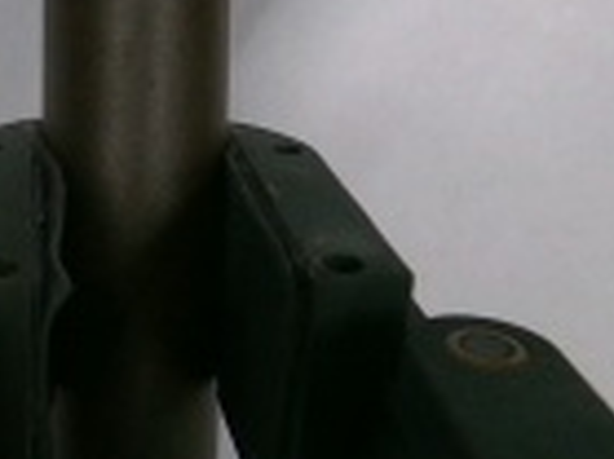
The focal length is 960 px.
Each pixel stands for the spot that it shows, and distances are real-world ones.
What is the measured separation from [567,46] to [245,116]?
0.150 ft

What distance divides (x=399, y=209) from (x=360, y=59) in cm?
2.2

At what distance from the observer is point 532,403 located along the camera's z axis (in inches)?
2.87

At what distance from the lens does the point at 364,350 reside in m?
0.079

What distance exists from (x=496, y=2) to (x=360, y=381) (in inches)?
3.04

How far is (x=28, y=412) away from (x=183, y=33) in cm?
3.4

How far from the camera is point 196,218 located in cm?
8.7

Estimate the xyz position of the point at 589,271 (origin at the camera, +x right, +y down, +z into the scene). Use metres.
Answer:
(0.038, 0.006, 0.150)

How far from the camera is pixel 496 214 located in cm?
14.4

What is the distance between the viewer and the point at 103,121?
8.1 centimetres

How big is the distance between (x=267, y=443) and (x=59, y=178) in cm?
2.9

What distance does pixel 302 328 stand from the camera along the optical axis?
3.04 inches

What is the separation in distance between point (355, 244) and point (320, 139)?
56mm

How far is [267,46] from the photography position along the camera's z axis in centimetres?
13.2

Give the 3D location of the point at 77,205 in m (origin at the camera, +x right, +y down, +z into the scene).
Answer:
(-0.020, -0.002, 0.084)

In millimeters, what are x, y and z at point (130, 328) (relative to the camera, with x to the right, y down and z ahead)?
(-16, 9, 87)

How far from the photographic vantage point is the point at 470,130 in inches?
5.57

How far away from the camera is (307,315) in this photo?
77mm
